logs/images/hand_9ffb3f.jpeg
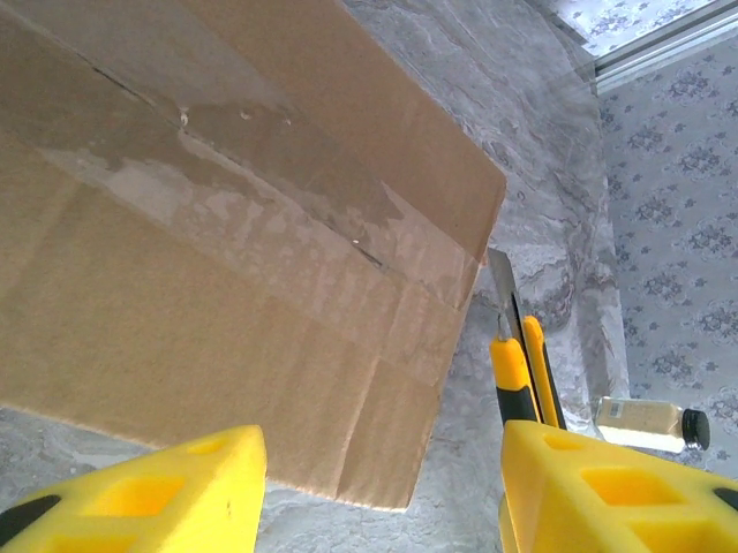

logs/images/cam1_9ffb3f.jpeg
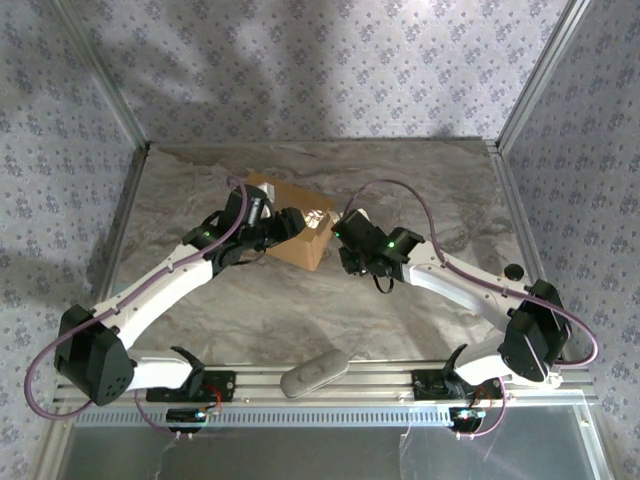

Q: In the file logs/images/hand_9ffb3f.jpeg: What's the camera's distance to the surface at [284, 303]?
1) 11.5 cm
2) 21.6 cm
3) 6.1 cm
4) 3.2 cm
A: 1)
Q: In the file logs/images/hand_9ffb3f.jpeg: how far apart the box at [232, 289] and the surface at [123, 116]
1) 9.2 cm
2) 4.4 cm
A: 2)
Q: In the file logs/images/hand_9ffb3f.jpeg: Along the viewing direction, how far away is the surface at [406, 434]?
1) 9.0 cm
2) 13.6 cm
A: 2)
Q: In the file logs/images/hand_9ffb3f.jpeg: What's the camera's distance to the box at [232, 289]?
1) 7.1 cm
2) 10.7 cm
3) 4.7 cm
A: 2)
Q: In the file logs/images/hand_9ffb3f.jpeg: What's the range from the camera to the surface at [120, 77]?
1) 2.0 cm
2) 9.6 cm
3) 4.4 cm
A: 2)
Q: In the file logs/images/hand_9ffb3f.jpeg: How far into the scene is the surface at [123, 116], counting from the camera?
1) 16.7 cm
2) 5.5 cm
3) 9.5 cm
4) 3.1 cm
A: 3)
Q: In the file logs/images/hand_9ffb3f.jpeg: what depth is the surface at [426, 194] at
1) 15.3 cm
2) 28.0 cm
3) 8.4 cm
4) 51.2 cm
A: 1)
